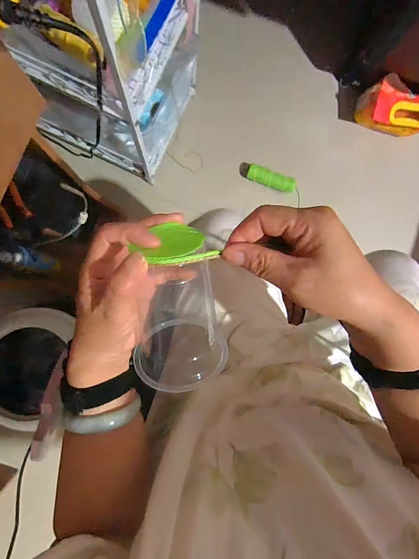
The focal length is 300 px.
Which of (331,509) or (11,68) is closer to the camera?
(331,509)

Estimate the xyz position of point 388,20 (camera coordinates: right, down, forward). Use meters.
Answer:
(0.475, -0.686, 0.802)

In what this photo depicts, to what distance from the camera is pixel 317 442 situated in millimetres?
279

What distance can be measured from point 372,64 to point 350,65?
0.067 meters

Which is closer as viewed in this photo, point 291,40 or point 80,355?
point 80,355

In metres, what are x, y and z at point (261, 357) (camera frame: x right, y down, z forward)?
(0.070, 0.105, 0.408)

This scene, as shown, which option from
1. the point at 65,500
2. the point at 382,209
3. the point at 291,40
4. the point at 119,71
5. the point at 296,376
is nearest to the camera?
the point at 65,500

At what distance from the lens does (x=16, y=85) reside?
295 millimetres

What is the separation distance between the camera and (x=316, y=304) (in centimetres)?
20.3

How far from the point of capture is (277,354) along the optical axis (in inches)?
16.24

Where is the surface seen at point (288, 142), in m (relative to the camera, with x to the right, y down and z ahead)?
(0.289, -0.501, 1.103)

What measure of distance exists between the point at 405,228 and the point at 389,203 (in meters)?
0.108

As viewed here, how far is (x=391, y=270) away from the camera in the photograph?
514mm

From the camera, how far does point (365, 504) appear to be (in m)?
0.216

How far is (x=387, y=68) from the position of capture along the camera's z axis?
0.853 meters

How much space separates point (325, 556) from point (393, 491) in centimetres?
7.0

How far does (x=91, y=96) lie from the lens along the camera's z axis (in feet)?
1.897

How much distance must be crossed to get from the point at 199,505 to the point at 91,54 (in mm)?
630

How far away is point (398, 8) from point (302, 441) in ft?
3.443

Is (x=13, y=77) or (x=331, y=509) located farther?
(x=13, y=77)

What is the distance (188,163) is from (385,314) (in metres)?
0.879

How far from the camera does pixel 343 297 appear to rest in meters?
0.201

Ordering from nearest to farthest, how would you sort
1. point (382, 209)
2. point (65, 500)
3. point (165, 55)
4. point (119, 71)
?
1. point (65, 500)
2. point (119, 71)
3. point (165, 55)
4. point (382, 209)
